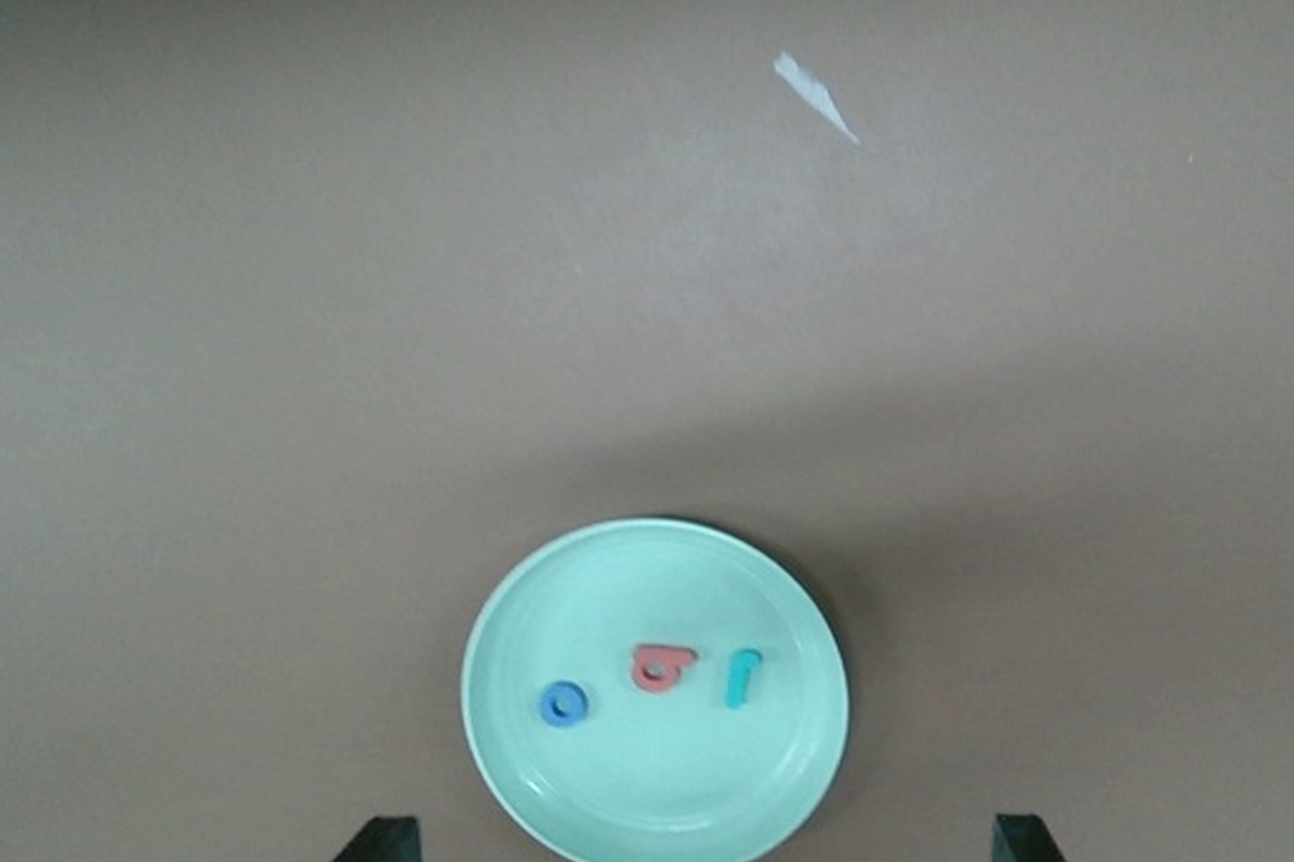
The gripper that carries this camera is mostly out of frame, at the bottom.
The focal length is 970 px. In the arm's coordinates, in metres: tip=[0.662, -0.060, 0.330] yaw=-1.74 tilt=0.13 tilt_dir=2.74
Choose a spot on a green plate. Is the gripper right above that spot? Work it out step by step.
Green plate: at (654, 766)
Spot straight below the gripper: (769, 453)
Gap right in the picture: about -0.065 m
Gap up in the picture: about -0.170 m
Picture right, in the arm's axes = (cos(yaw), sin(yaw)) = (cos(-1.74), sin(-1.74)) = (-0.168, -0.986)
Picture up, in the arm's axes = (-sin(yaw), cos(yaw)) = (0.986, -0.168)
Move = gap right * picture right + gap up * picture up = -0.065 * (-0.168, -0.986) + (-0.170) * (0.986, -0.168) = (-0.157, 0.093) m
Goal = tip + move = (0.662, -0.060) + (-0.157, 0.093) = (0.505, 0.033) m
Distance to move = sqrt((-0.157)^2 + 0.093^2) = 0.182 m
Lined up (within 0.02 m)? 0.182 >= 0.02, so no
